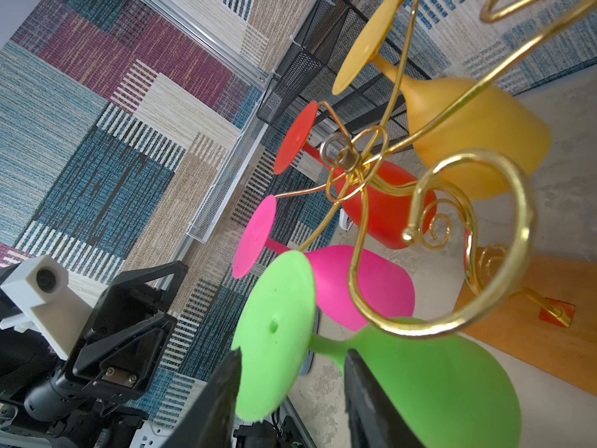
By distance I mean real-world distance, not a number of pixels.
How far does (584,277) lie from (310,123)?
333 mm

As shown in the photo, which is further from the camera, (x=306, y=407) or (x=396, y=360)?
(x=306, y=407)

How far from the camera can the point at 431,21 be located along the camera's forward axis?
0.460m

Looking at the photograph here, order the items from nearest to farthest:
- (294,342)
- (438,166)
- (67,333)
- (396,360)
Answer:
1. (438,166)
2. (294,342)
3. (396,360)
4. (67,333)

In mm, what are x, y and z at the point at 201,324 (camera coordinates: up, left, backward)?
(-274, 284, -734)

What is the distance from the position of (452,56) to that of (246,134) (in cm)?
52.4

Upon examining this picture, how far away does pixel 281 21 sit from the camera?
0.580m

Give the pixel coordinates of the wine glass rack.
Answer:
(348, 155)

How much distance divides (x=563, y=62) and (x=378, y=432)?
628 millimetres

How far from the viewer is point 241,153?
74.5 centimetres

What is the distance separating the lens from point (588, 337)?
0.260m

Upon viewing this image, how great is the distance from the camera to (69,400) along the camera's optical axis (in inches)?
9.37

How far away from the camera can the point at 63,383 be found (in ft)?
0.690

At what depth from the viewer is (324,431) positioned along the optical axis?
1.656 ft

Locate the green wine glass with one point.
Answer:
(278, 322)

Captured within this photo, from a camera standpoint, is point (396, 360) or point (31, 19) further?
point (31, 19)

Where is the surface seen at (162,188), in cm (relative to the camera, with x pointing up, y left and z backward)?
(9.2, 37.8, -69.0)

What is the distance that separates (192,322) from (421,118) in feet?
2.438

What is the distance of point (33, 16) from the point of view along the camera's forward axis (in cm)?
57.6
